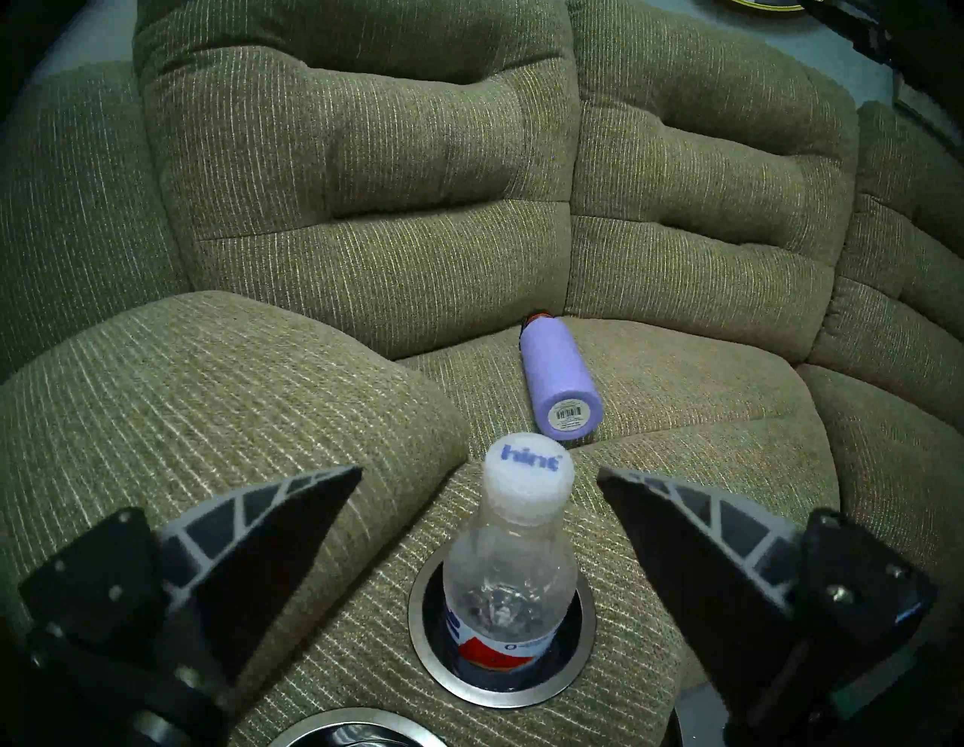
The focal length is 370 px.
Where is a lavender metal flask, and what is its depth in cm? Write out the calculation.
Position in the image: (560, 386)
Edges: (526, 384), (588, 370)
Apparent size = sqrt((588 - 526)^2 + (384 - 370)^2) = 64 px
Real size: about 7.0 cm
Depth = focal length * real size / apparent size = 370 * 7.0 / 64 = 40.5 cm
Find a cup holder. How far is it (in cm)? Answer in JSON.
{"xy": [571, 658], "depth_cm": 17.9}
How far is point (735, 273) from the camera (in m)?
0.676
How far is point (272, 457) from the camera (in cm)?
17.7
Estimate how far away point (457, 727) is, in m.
0.149
